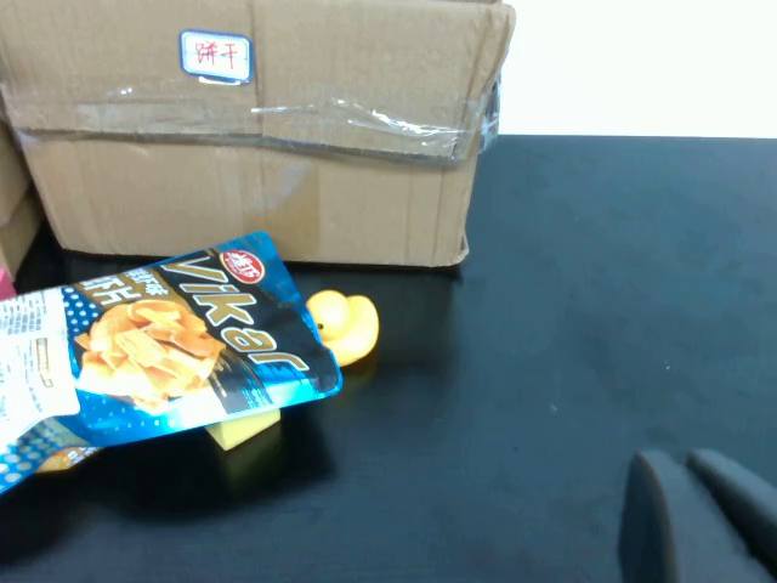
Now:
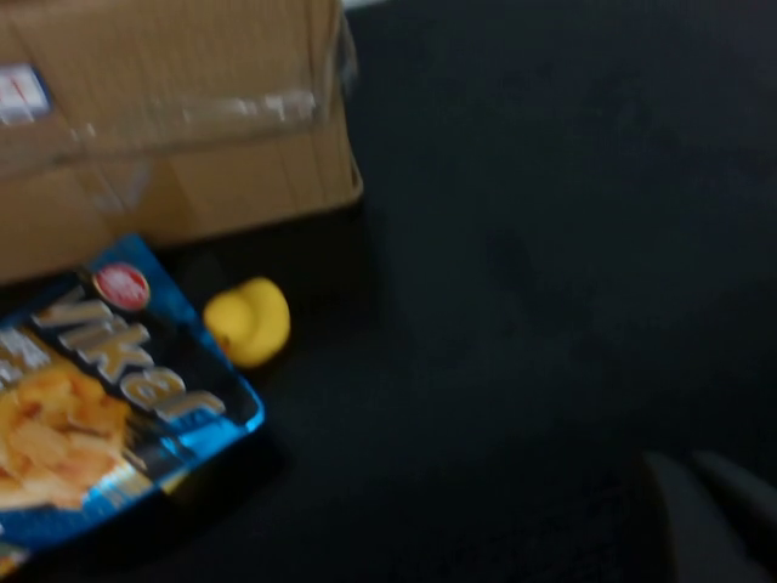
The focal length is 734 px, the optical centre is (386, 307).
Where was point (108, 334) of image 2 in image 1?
[221, 291]
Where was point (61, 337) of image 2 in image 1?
[181, 284]
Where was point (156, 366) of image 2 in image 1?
[254, 326]
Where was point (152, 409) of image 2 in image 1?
[244, 353]
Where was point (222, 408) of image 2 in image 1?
[307, 369]
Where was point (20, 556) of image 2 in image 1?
[77, 456]
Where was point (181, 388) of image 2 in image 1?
[272, 347]
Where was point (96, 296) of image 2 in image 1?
[219, 266]
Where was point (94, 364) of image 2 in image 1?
[203, 308]
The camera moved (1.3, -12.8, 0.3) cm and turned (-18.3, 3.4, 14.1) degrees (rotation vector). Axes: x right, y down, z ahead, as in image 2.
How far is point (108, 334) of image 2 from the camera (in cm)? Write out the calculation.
In image 1: (221, 291)
Lens distortion: small
Corrected for the turn = (221, 291) rotated by (18.3, -3.4, -14.1) degrees = (136, 97)
Parallax in y = 97 - 334 = -237 px
Pixels from centre = 97 - 307 = -210 px
Depth = (focal length × move down - pixels from centre × move ahead) / parallax = (734 × (-12.8) - (-210) × 0.3) / (-237) = (-9395.2 - (-63)) / (-237) = -9332.2 / (-237) = 39.4 cm
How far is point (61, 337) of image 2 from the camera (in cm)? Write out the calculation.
In image 1: (181, 284)
Lens distortion: small
Corrected for the turn = (181, 284) rotated by (18.3, -3.4, -14.1) degrees = (92, 100)
Parallax in y = 100 - 337 = -237 px
Pixels from centre = 100 - 307 = -207 px
Depth = (focal length × move down - pixels from centre × move ahead) / parallax = (734 × (-12.8) - (-207) × 0.3) / (-237) = (-9395.2 - (-62.1)) / (-237) = -9333.1 / (-237) = 39.4 cm
